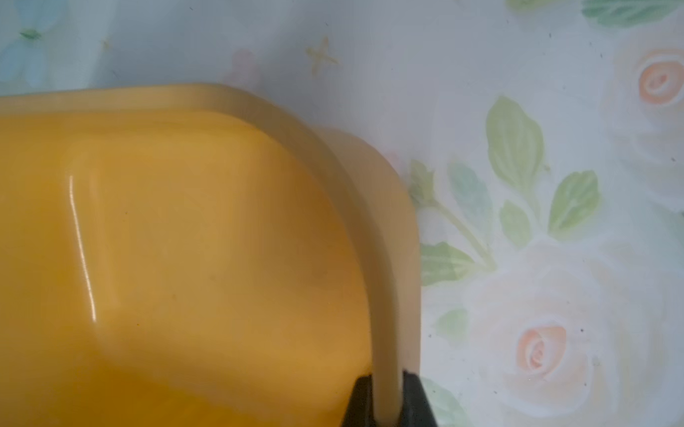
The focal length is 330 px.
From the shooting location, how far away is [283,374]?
17.4 cm

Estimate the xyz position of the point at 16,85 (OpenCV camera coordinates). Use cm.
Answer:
(-31.9, -12.0, 36.3)

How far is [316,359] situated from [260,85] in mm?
185

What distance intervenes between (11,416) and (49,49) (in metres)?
0.309

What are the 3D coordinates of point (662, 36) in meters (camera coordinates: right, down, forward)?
(0.173, -0.089, 0.159)

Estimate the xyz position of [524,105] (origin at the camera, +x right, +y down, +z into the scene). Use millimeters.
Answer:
(108, -60, 185)

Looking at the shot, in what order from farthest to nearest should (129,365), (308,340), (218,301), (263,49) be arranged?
(263,49), (129,365), (218,301), (308,340)

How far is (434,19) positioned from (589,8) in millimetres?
88

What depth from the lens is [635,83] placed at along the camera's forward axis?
0.536 ft

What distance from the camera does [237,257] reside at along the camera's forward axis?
174mm

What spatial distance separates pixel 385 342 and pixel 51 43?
433 millimetres

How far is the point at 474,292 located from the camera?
0.646 feet

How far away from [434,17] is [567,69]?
86 mm

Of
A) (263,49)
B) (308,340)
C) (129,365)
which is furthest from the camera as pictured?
(263,49)

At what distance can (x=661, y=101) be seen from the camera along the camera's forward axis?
15.9 cm

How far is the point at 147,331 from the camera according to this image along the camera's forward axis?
21.3 centimetres

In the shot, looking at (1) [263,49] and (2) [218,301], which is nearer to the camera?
(2) [218,301]

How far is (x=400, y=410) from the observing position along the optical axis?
77 millimetres

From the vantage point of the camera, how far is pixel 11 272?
0.657 ft

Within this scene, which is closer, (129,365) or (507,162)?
(507,162)

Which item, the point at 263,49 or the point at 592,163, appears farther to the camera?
the point at 263,49

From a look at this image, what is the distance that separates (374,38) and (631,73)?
0.152m

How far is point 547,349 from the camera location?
182 millimetres
